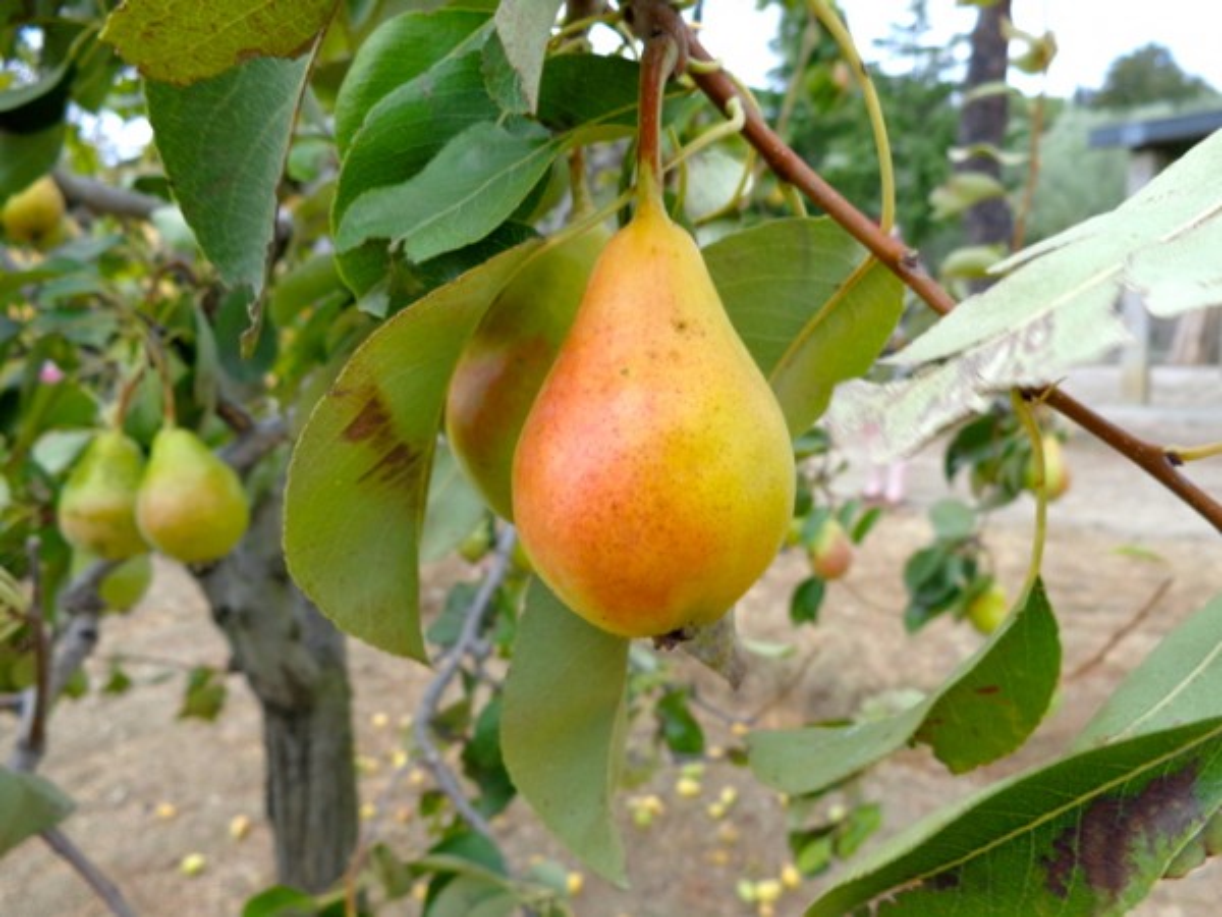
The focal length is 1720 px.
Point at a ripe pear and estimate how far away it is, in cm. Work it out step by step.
Position in the image: (652, 445)
Opposite edges: (648, 632), (656, 196)
Span in pixels = sqrt((656 - 648)^2 + (632 - 196)^2) = 436 px
Physical span: about 8.8 cm
Distance = focal length * physical span / span in pixels = 1720 * 8.8 / 436 = 34.7 cm
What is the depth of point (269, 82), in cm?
37.4
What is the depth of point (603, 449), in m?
0.340
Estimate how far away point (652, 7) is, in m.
0.366
